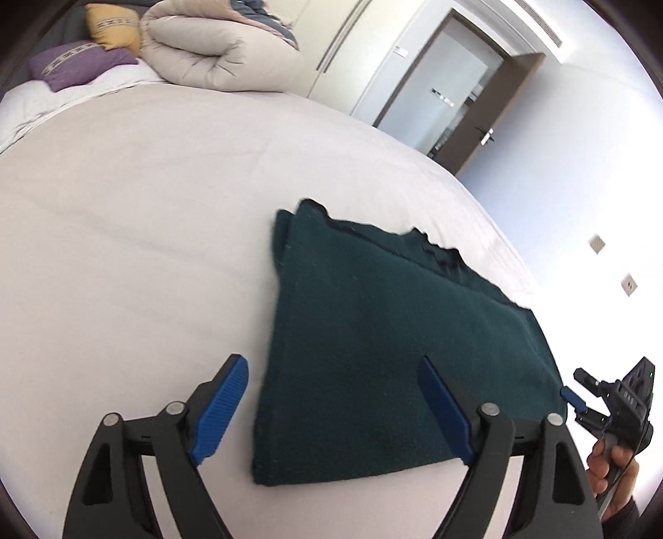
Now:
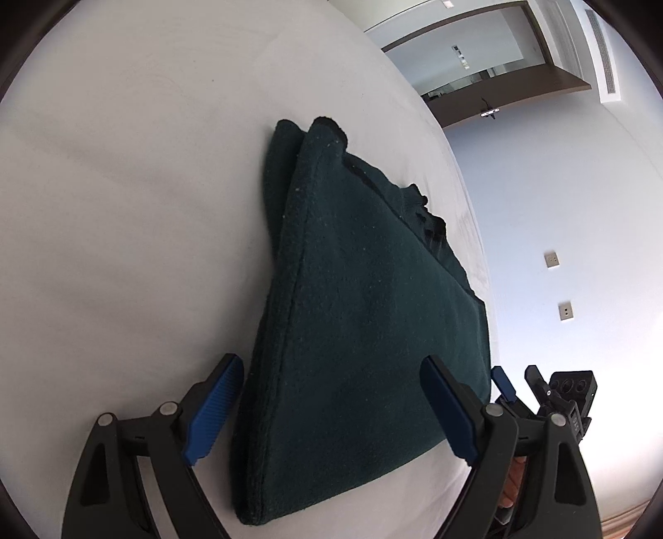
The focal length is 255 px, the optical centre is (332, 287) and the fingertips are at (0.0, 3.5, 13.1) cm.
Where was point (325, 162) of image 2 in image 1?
[309, 226]
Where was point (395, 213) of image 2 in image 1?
[394, 253]
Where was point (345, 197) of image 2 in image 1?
[332, 245]
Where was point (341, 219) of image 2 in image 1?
[330, 260]
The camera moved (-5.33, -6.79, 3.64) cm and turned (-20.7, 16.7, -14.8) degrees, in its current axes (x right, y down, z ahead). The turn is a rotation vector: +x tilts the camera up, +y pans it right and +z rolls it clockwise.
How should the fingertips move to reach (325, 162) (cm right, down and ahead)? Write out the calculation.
Match in image 1: (309, 226)
Lens distortion: too large to triangulate
Estimated depth: about 15.3 cm
Right of the camera: about -0.4 cm
Down from the camera: about -8.2 cm
From the fingertips = (right, down, depth) - fingertips = (-0.4, -8.2, 15.3) - (0.0, 3.5, 13.1) = (-0.4, -11.7, 2.2) cm
If I closed now, would that point be between the fingertips? no
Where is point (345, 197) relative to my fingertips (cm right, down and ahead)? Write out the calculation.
Match in image 1: (332, 245)
Lens distortion: small
With the camera's turn undone = (332, 245) rotated by (20.7, -16.7, 14.8) degrees = (277, 127)
Parallax in y = 127 - 197 = -70 px
Pixels from centre = 127 - 287 = -160 px
Depth = (focal length * move down - pixels from centre * move ahead) / parallax = (255 * (-6.79) - (-160) * 3.64) / (-70) = (-1731.45 - (-582.4)) / (-70) = -1149.05 / (-70) = 16.4 cm
Right of the camera: about 0.9 cm
Down from the camera: about -6.0 cm
From the fingertips = (right, down, depth) - fingertips = (0.9, -6.0, 16.4) - (0.0, 3.5, 13.1) = (0.9, -9.5, 3.3) cm
If I closed now, would that point be between the fingertips? no
